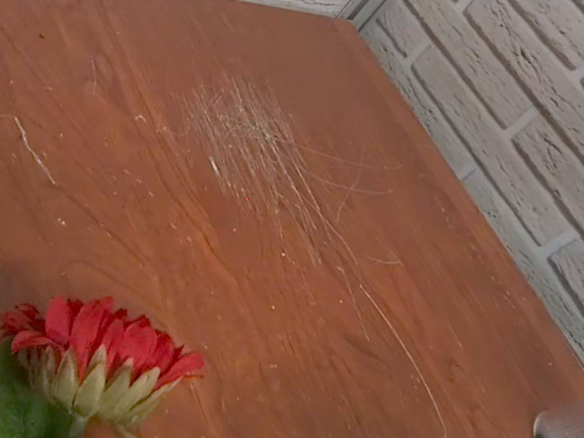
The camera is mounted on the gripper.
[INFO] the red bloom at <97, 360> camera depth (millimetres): 261
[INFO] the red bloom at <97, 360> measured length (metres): 0.080
